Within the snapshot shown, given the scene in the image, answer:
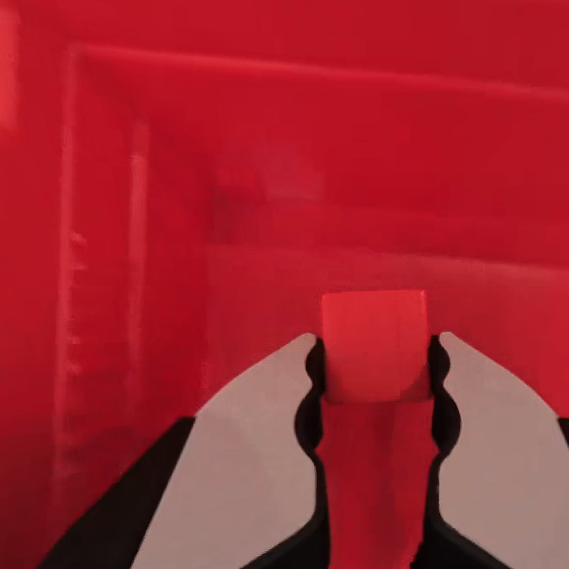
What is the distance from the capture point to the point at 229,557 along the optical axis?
0.062 metres

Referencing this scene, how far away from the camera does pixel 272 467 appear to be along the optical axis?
7.8 cm

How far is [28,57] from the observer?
109mm

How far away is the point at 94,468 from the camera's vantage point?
120 millimetres

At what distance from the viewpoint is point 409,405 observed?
0.171 metres

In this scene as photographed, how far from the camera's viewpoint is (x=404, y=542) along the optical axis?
162 millimetres

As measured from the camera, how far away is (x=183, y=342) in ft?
0.546

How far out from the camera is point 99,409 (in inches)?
4.85

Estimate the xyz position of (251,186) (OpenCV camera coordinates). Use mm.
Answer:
(-9, -33, 180)

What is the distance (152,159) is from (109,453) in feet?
0.273

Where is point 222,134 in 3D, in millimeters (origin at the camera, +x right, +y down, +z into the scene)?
(-15, -41, 147)

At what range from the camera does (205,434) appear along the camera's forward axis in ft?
0.294

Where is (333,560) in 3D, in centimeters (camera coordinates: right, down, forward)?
(1.9, 11.4, 16.5)
